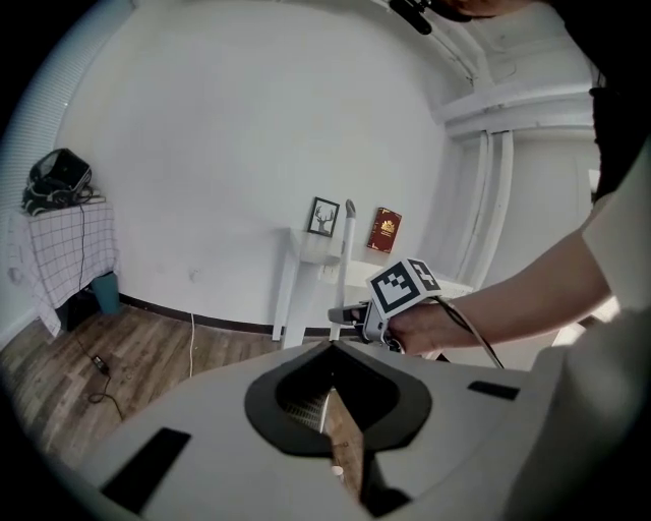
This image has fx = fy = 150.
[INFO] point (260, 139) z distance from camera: 63.9cm
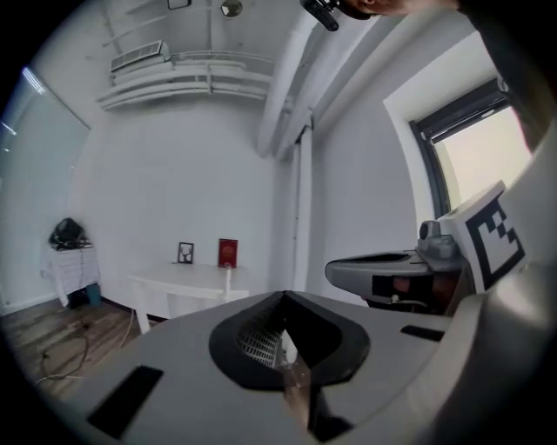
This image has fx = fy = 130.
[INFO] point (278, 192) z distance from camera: 140.4cm
